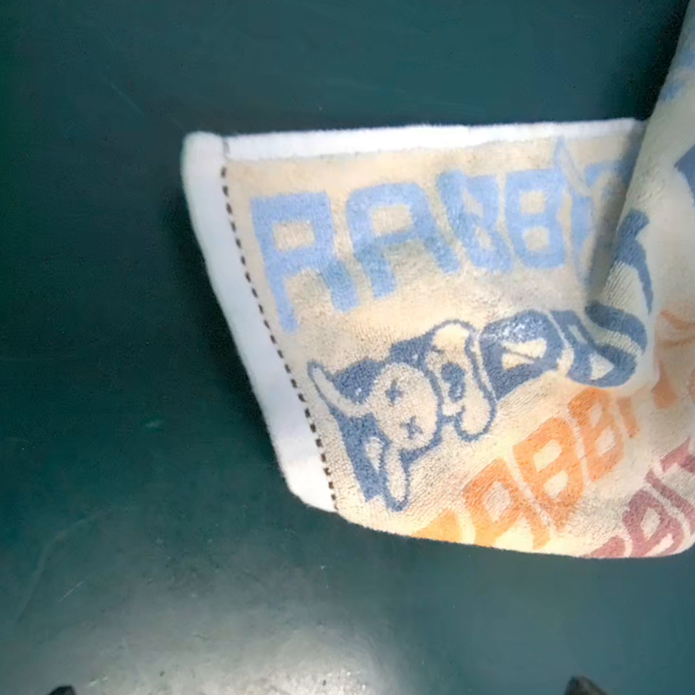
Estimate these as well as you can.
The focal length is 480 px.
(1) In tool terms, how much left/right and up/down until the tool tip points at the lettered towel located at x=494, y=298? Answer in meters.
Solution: Correction is 0.071 m to the right and 0.037 m up.
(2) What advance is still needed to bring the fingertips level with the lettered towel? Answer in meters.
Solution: Around 0.124 m to go.
